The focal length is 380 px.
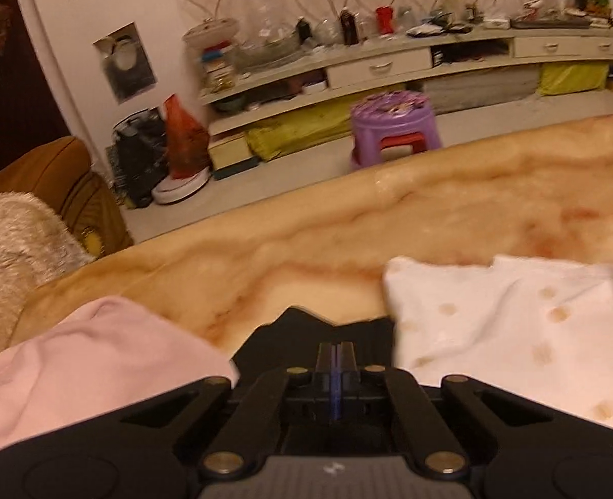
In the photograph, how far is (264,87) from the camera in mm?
1578

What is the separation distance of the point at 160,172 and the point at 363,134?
1.029 m

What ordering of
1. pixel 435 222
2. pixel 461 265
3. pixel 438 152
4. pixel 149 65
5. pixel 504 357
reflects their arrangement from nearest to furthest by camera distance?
pixel 504 357
pixel 461 265
pixel 435 222
pixel 438 152
pixel 149 65

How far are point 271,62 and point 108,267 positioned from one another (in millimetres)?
1368

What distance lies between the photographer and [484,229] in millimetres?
335

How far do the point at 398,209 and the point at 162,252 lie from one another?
28.4 centimetres

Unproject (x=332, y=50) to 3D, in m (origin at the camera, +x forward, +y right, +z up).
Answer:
(1.526, 0.104, 0.883)

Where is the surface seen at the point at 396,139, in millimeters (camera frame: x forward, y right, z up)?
(1082, 264, 329)

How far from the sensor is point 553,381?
185 millimetres

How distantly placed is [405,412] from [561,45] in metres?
2.116

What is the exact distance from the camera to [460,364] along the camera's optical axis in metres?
0.215

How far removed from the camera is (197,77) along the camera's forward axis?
1.654 meters

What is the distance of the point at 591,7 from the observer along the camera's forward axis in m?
1.443

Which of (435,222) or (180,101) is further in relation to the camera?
(180,101)

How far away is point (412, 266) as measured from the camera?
0.310 m

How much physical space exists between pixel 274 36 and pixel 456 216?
4.847 feet

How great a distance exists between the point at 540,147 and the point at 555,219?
152 millimetres

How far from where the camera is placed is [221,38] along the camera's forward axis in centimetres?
148.6

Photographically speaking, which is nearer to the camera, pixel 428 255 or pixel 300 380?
pixel 300 380

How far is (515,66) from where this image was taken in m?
1.501

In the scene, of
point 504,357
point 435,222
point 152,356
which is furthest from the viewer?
point 435,222

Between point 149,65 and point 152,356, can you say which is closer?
point 152,356

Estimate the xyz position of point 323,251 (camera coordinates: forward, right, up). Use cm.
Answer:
(36.9, 1.7, -0.1)
